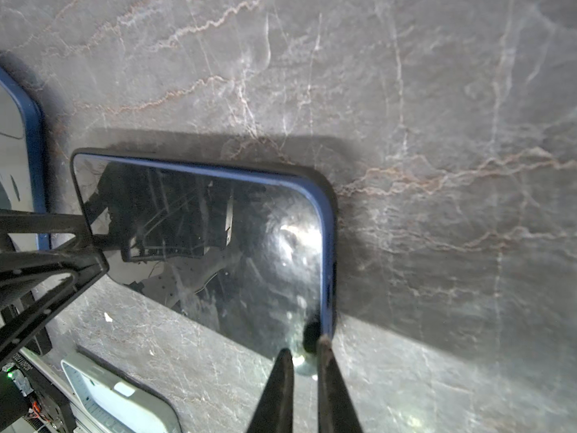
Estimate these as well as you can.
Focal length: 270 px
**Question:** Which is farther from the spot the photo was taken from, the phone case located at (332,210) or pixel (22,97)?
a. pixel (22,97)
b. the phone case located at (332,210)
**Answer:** a

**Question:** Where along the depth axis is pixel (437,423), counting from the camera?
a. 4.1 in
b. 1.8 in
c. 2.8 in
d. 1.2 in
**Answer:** a

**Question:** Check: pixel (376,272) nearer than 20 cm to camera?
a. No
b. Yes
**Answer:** b

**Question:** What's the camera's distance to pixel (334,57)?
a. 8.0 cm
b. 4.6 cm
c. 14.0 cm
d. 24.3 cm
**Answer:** a

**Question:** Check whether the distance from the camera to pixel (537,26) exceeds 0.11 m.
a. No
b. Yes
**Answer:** a

